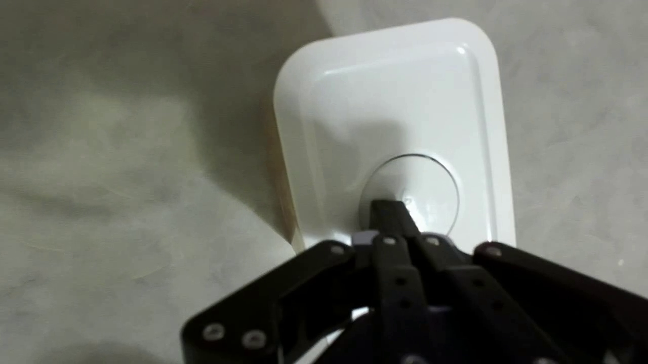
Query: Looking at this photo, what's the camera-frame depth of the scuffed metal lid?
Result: I don't see any scuffed metal lid in this image.
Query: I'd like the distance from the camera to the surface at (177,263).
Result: 31.2 centimeters
